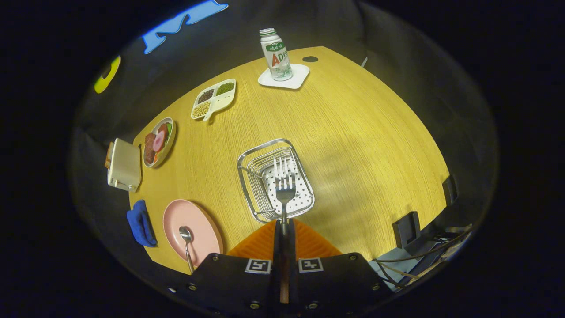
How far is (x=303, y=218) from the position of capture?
0.23 metres

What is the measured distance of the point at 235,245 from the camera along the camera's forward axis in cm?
23.8

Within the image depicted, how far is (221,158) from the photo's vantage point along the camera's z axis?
0.996ft

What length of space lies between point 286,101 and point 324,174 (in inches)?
8.69

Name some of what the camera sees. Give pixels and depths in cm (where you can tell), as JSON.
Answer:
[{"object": "white bottle", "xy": [276, 54]}, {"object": "wire cutlery holder", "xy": [251, 176]}, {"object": "spoon", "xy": [188, 239], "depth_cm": 24.3}, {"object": "square white coaster", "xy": [298, 79], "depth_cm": 33.2}, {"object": "pink plate", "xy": [200, 221], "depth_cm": 25.7}, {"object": "fork", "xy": [284, 187]}]

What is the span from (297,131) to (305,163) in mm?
81

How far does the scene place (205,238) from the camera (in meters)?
0.24

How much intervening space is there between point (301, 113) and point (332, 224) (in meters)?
0.27

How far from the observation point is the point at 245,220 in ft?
0.83

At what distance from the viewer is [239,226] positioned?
0.822ft

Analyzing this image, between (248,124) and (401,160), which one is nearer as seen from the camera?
(401,160)

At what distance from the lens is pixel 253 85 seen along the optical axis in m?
0.37

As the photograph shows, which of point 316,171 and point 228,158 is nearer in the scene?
point 316,171

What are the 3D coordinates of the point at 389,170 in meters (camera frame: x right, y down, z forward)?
(0.200, 0.012, 0.230)

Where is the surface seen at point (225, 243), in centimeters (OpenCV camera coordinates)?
(-12.7, 18.9, 24.2)

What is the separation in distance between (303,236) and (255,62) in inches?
25.59

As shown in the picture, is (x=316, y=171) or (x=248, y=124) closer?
(x=316, y=171)

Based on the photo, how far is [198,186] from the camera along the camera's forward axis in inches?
11.53
